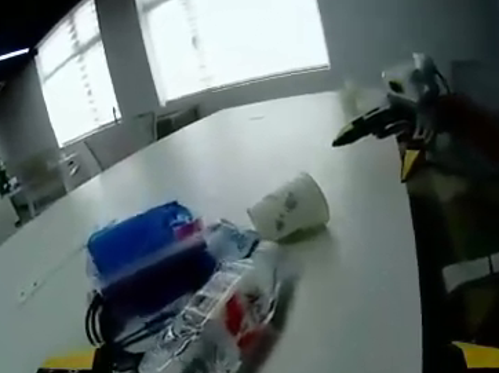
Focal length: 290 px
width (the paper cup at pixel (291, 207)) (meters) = 0.057
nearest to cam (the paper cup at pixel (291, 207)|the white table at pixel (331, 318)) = white table
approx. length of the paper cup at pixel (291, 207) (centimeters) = 8.8
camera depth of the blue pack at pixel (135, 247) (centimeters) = 28.7
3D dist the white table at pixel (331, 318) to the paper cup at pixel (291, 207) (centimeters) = 14.0
